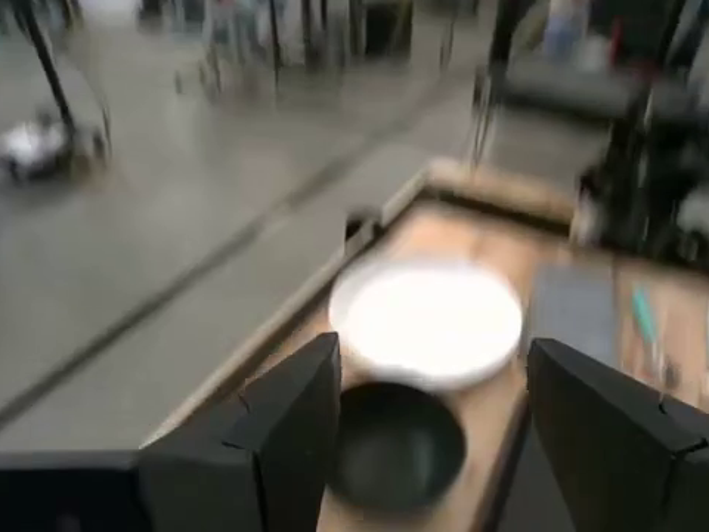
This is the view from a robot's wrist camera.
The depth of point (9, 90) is 3.30 meters.
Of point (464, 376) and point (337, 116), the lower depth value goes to point (464, 376).
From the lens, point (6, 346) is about 1.71 meters away.
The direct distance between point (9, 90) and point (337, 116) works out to 2.17 meters.
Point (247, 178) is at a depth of 2.50 meters.
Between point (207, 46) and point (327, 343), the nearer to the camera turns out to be point (327, 343).
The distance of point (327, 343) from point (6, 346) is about 2.01 meters.
